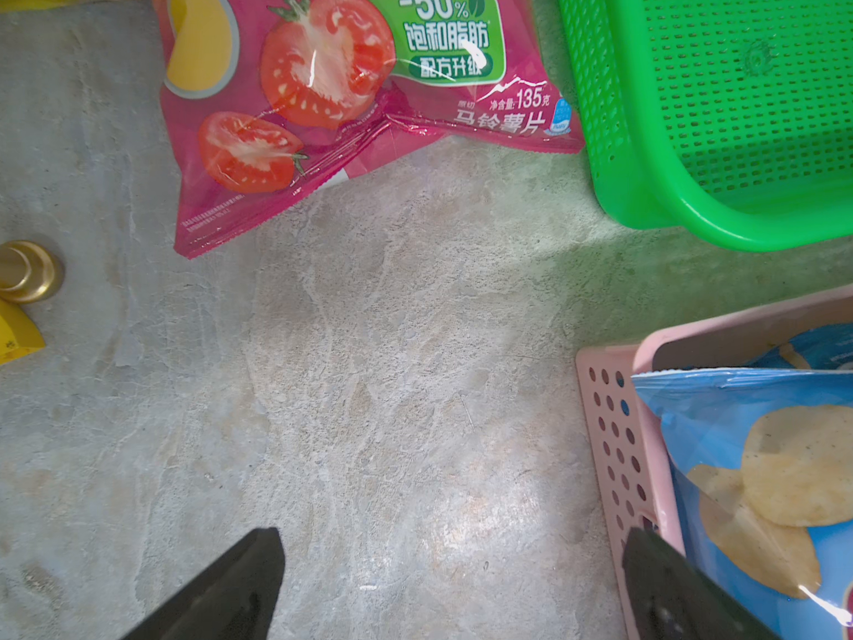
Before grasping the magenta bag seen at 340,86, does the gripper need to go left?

yes

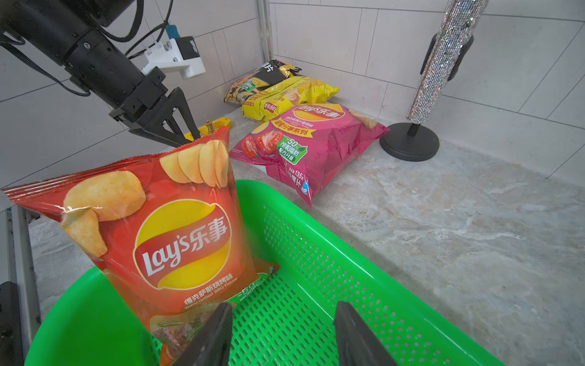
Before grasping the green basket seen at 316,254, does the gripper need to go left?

no

